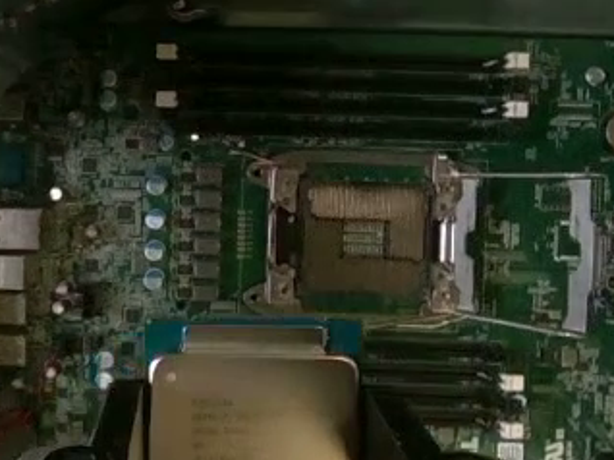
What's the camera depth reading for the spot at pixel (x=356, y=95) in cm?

34.1

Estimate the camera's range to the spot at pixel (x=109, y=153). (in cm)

33.3

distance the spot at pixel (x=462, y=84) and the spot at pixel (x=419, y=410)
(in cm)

14.4

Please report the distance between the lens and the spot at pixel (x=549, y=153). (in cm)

35.4

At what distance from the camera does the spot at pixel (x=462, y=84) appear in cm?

34.4

